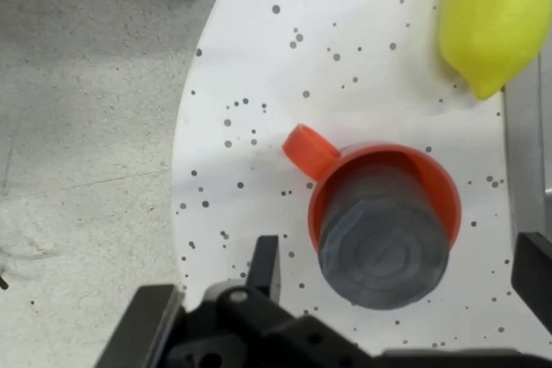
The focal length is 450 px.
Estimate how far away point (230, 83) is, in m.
0.196
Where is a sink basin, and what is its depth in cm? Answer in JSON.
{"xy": [525, 164], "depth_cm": 20.4}
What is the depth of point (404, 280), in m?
0.148
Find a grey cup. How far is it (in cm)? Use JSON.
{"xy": [381, 253], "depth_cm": 14.4}
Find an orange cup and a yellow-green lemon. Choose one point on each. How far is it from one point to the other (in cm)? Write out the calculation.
Orange cup: at (442, 185), depth ≈ 16.9 cm
Yellow-green lemon: at (492, 32), depth ≈ 15.3 cm
Gap across the image ≈ 5.3 cm
Depth gap = 16.9 - 15.3 = 1.6 cm
Total distance = sqrt(gap across the image^2 + depth gap^2) = sqrt(5.3^2 + 1.6^2) = 5.5 cm
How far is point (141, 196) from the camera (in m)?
0.821
